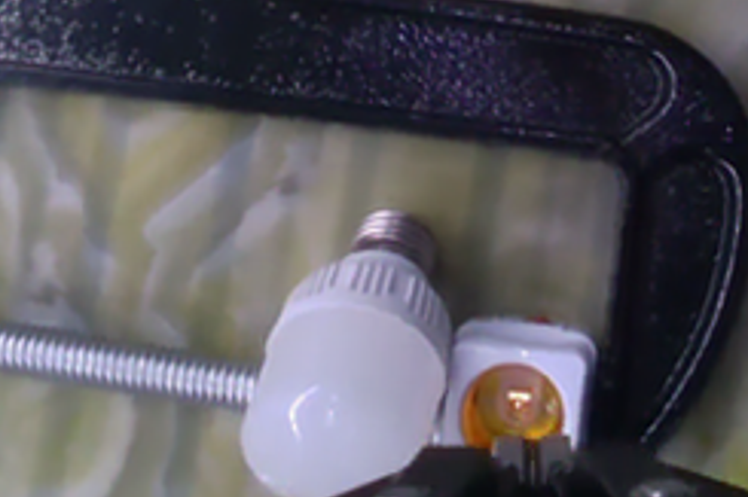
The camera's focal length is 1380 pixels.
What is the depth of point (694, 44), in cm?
43.1
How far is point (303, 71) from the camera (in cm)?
42.2
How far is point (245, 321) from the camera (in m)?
0.430
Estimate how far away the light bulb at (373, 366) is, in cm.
36.4
